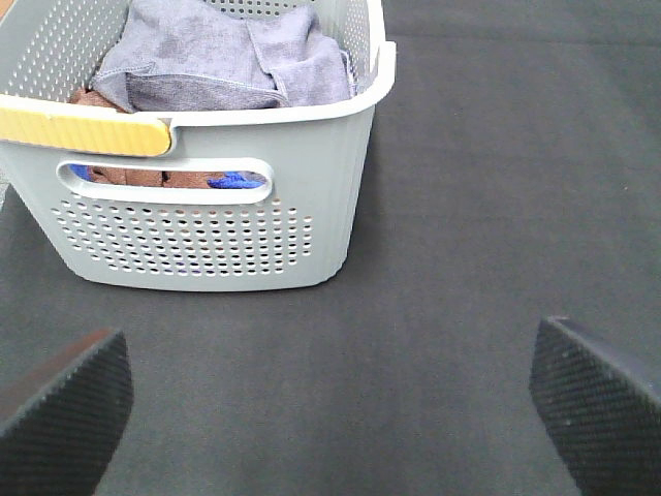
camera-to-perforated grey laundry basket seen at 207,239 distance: 35 cm.
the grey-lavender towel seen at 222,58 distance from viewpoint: 51 cm.
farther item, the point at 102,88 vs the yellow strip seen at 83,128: The point at 102,88.
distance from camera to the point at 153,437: 34 cm.
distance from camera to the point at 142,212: 32 cm.
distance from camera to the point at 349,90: 48 cm.
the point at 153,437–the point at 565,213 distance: 40 cm.
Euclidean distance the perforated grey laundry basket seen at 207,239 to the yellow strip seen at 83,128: 11 cm.
